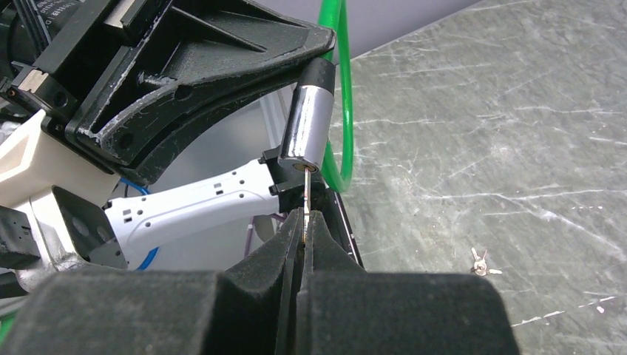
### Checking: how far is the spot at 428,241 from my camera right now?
~47 centimeters

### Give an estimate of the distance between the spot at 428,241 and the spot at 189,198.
~33 centimeters

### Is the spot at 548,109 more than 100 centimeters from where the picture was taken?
no

